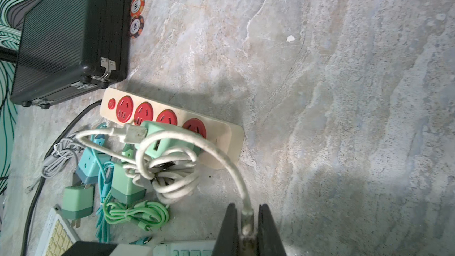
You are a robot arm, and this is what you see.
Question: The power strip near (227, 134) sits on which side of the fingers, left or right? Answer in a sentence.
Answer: To bring the tool in line with the power strip near (227, 134), nudge it left.

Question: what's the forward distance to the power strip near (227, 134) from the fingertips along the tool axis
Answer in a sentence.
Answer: In the pointing direction, the distance still to close between the jaws and the power strip near (227, 134) is 9.4 cm.

